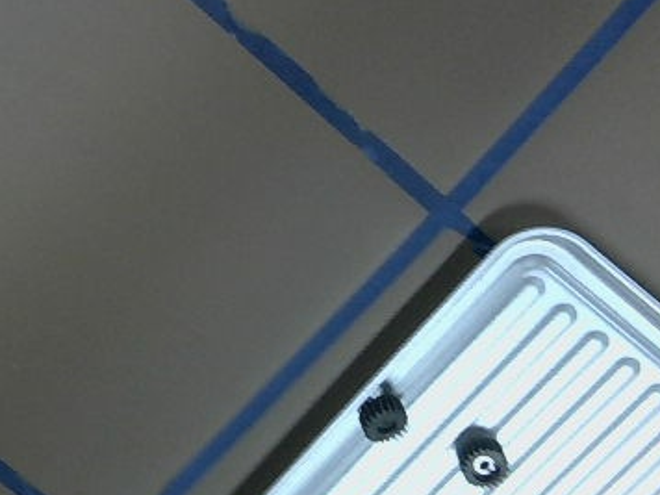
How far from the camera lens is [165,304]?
403 millimetres

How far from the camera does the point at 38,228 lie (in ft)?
1.29

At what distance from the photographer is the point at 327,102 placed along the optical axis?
15.09 inches

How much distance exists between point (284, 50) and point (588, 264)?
165 mm

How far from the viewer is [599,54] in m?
0.38

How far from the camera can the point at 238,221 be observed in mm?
395

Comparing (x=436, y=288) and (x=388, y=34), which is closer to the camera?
(x=388, y=34)

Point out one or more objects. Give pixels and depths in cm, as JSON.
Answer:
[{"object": "tray", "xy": [638, 432], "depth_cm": 41.8}, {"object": "bearing gear", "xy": [481, 456], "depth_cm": 41.2}, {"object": "plain gear", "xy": [380, 414], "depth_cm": 40.1}]

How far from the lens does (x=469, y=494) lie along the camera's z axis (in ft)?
1.39

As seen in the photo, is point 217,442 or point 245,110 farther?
point 217,442

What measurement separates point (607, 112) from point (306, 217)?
0.457ft

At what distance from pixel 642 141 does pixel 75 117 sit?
0.25 m

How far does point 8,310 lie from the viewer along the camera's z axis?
403 mm

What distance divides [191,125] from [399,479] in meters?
0.20

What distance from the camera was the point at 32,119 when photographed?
0.38m

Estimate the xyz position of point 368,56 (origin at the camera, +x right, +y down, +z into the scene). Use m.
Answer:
(0.016, -0.084, 0.379)

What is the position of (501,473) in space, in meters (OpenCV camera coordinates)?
(0.080, 0.107, 0.413)
